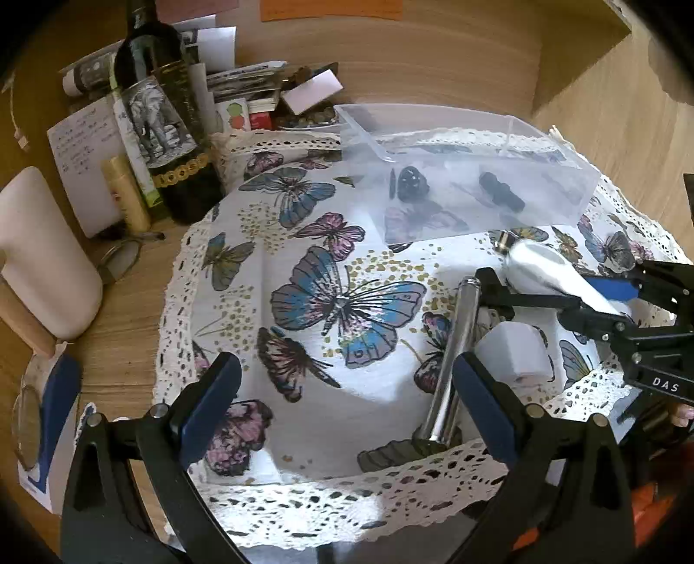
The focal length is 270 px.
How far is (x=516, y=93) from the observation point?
0.35m

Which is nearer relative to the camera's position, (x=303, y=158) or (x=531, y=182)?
(x=531, y=182)

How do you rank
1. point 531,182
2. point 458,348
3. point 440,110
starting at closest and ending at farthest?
point 458,348
point 531,182
point 440,110

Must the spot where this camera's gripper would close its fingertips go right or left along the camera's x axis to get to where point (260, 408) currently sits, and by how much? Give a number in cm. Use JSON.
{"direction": "left", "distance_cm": 4.2}

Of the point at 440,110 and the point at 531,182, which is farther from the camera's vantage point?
the point at 440,110

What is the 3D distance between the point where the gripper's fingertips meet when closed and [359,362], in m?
0.01

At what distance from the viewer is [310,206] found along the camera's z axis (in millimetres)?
227

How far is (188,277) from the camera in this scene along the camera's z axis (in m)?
0.18

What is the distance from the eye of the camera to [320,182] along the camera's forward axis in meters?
0.25

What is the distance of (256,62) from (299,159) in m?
0.18

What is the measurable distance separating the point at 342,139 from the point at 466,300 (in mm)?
203

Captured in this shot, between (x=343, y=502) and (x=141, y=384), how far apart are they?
0.15 m

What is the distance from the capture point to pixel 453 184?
0.16 m

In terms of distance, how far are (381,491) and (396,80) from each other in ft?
1.58

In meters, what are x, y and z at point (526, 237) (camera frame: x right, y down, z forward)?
(0.166, -0.040, 0.205)

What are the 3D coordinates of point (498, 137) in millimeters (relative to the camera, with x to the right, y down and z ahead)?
(218, -207, 300)

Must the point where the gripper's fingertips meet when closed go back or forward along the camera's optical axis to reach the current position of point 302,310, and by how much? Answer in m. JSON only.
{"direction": "forward", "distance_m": 0.027}

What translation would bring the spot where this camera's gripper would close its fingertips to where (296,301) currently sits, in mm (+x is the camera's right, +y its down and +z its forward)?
(-31, -22, 31)

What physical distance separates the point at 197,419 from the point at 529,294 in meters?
0.18

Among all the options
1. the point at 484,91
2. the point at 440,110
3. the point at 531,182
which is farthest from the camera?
the point at 484,91

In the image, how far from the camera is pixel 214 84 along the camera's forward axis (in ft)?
0.63

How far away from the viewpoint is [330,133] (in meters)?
0.28

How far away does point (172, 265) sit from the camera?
7.89 inches

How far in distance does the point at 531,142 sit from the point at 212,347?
1.321 feet

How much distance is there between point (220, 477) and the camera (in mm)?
88

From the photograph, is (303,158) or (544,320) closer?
(544,320)

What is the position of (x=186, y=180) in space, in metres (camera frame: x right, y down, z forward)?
(-0.150, -0.094, 0.205)
